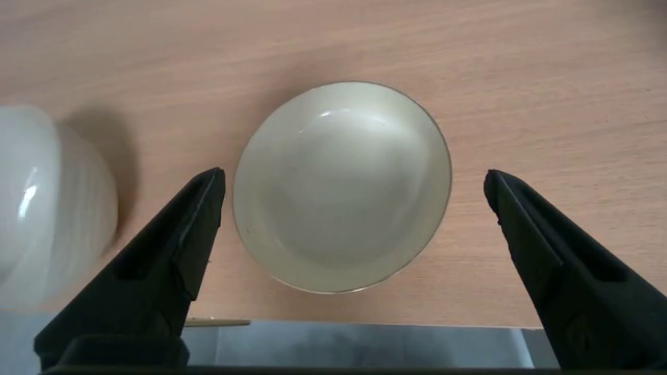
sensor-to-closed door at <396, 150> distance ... can't see any closed door
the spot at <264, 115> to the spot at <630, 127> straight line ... 24.6 cm
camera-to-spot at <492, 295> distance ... 18.8 cm
